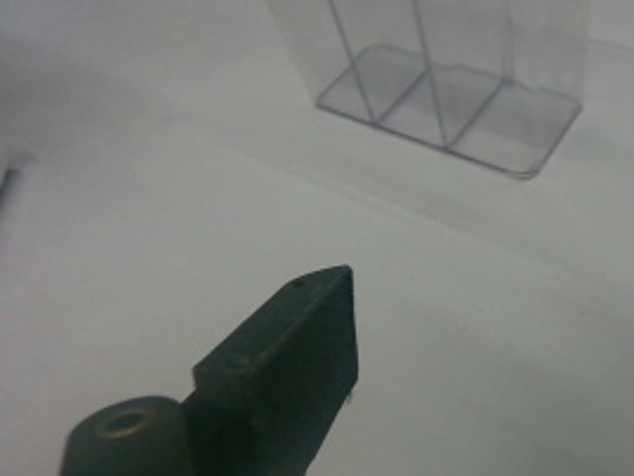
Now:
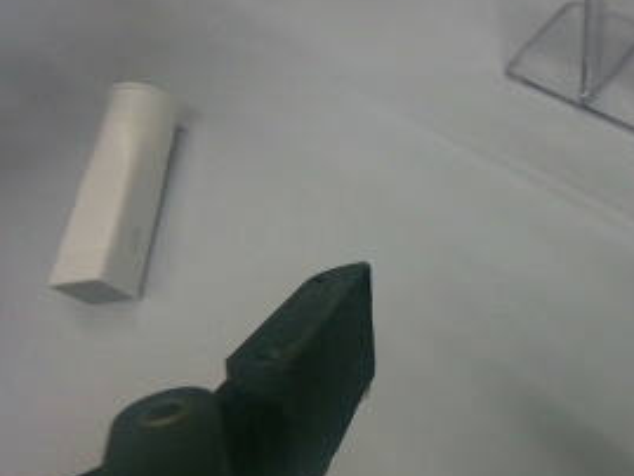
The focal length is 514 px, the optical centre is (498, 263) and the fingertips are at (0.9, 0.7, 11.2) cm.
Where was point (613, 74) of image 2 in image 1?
[403, 99]
